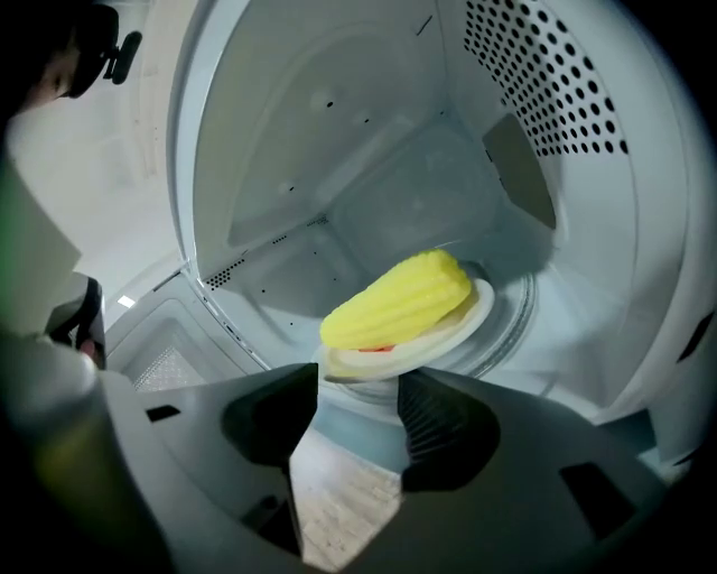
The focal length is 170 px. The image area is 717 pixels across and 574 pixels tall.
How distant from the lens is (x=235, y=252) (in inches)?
7.31

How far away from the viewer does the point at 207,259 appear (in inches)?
5.33

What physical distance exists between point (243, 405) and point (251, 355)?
0.159 metres

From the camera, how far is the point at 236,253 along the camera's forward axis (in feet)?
0.624

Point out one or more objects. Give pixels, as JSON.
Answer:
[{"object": "corn", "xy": [398, 299]}, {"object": "plate", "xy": [455, 333]}]

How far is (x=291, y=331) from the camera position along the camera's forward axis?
0.706 ft

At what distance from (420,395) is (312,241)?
0.305m

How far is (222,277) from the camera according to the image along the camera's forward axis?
174mm

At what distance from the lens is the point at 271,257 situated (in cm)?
24.7

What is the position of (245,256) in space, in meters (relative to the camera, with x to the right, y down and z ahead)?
(-0.161, -0.040, 0.213)

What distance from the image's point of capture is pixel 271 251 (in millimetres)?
250

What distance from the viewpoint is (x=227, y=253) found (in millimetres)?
168

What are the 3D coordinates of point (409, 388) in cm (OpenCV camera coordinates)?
(2.6, 5.3, 7.7)

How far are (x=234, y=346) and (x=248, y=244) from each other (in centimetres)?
13.0
